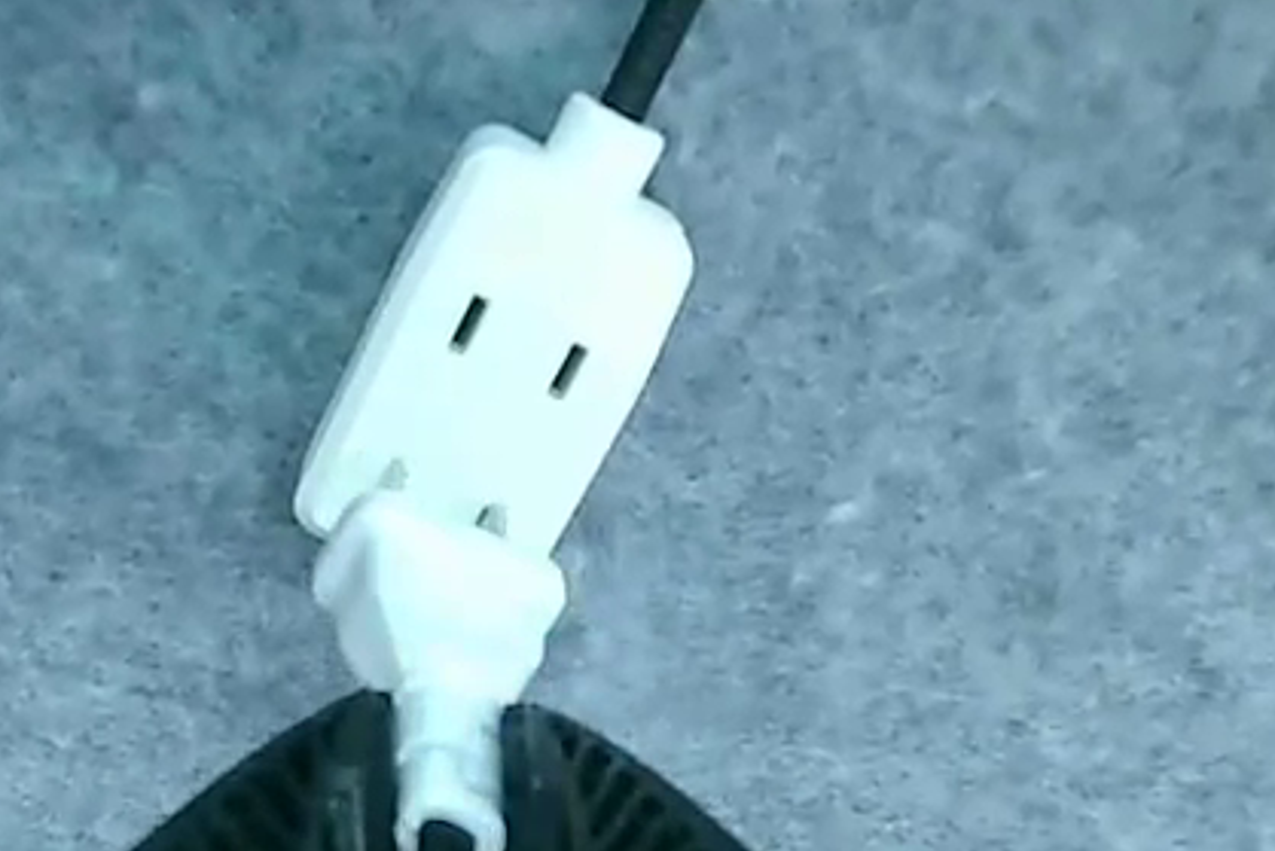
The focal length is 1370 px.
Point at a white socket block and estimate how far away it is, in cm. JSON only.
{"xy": [504, 361], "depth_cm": 14.8}
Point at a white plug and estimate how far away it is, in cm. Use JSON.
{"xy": [437, 608], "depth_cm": 13.5}
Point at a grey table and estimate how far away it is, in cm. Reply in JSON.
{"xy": [1124, 529], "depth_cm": 18.0}
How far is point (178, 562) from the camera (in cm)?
17.8
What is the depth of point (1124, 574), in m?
0.183
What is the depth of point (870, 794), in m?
0.200
